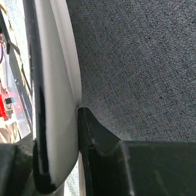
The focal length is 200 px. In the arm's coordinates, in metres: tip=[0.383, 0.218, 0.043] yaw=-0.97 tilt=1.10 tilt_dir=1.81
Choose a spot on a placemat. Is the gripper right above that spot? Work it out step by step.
Placemat: pixel (157, 42)
Going straight down, the gripper lands at: (103, 99)
Error right in the image ≈ 0.040 m
Error up in the image ≈ 0.061 m
Image right, in the arm's axes = (cos(yaw), sin(yaw)) = (cos(-0.97), sin(-0.97)) = (0.565, -0.825)
Image up, in the arm's axes = (-sin(yaw), cos(yaw)) = (0.825, 0.565)
Move = error right × image right + error up × image up = 0.040 × (0.565, -0.825) + 0.061 × (0.825, 0.565) = (0.073, 0.001) m
Target = tip + move = (0.383, 0.218) + (0.073, 0.001) = (0.456, 0.219) m
Length of the move = √(0.073² + 0.001²) = 0.073 m
Lined up (within 0.02 m)? 0.073 ≥ 0.02, so no
